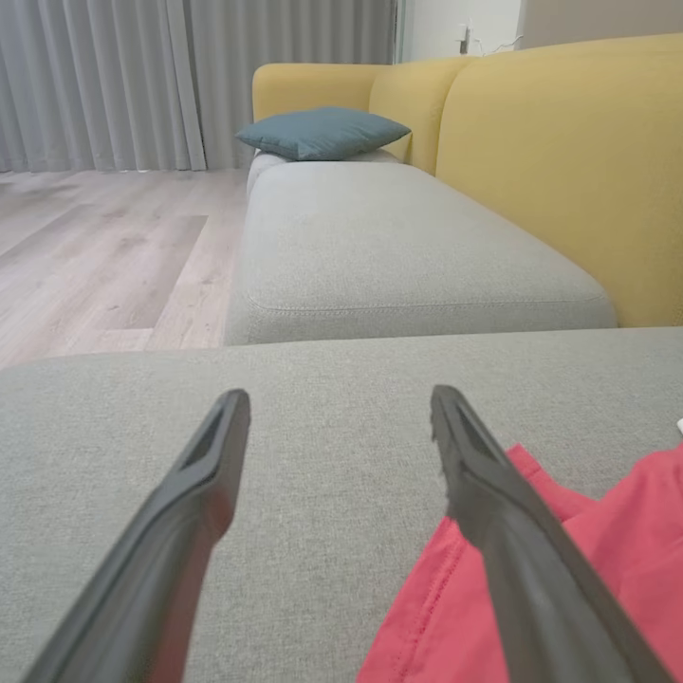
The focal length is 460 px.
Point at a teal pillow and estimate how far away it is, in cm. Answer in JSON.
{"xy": [326, 134], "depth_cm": 156.9}
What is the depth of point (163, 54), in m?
3.070
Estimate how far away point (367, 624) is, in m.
0.207
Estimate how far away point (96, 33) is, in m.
2.963
